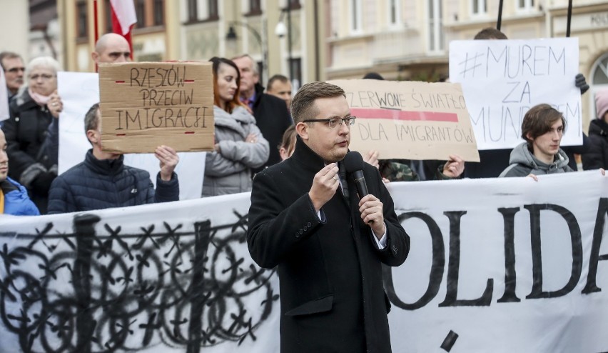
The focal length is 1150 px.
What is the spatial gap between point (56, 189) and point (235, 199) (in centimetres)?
95

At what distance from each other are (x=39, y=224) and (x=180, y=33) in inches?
1401

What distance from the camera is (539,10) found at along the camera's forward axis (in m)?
28.1

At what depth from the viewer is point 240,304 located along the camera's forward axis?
5.77m

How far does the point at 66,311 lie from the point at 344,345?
6.21 feet

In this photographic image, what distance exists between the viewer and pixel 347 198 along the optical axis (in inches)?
171

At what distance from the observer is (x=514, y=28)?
28.5 meters

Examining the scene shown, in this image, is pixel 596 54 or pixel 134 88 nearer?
pixel 134 88

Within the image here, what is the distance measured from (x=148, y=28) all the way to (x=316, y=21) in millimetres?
8764

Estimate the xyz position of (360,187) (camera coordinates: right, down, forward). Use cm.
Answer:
(20, 4, 421)

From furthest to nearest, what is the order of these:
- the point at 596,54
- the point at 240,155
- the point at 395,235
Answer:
the point at 596,54 > the point at 240,155 > the point at 395,235

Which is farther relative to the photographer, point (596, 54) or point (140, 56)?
point (140, 56)

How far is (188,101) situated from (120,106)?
382 millimetres

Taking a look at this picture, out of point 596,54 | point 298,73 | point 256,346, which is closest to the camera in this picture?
point 256,346

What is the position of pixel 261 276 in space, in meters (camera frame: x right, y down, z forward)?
(-0.21, 0.50, 5.80)

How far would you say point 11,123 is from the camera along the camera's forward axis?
760 centimetres

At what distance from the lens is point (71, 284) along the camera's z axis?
5.64 metres

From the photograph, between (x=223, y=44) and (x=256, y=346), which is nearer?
(x=256, y=346)

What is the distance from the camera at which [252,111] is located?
8227 mm

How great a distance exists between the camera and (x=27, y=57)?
29875 mm

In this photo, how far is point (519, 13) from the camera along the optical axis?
2850 centimetres

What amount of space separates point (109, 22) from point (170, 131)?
38563mm

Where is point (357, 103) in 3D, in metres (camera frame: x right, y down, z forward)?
(0.29, -0.40, 6.26)
